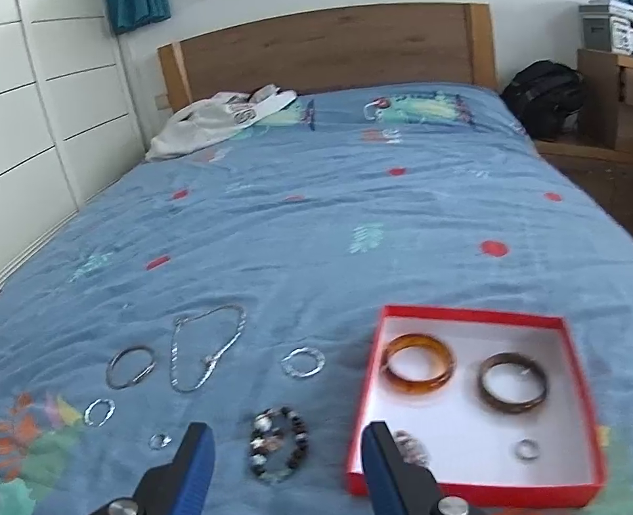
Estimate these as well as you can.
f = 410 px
[request] For this image, determine the depth of the point at x=73, y=245.
[reply] The point at x=73, y=245 appears at a camera distance of 85.1 cm.
[request] Tell me how far into the scene the point at x=356, y=137 sits, measured from the camera.
[reply] The camera sees the point at x=356, y=137 at a depth of 120.4 cm.
[request] How far away from the viewer does the point at x=477, y=35 sit?
[reply] The image puts the point at x=477, y=35 at a depth of 149.5 cm.
[request] Of the two, the point at x=499, y=218 and the point at x=436, y=100, which is closest to the camera?
[reply] Of the point at x=499, y=218 and the point at x=436, y=100, the lower depth value goes to the point at x=499, y=218.
[request] Camera distance of the point at x=25, y=272?
[reply] The point at x=25, y=272 has a depth from the camera of 79.8 cm.
[request] Is distance camera to the point at x=123, y=284 smaller than 100 cm? (Y/N)
[reply] Y
[request] If you stretched a string from the point at x=499, y=218 straight to the point at x=477, y=35, how long would it be?
[reply] From the point at x=499, y=218 to the point at x=477, y=35 it is 130.8 cm.
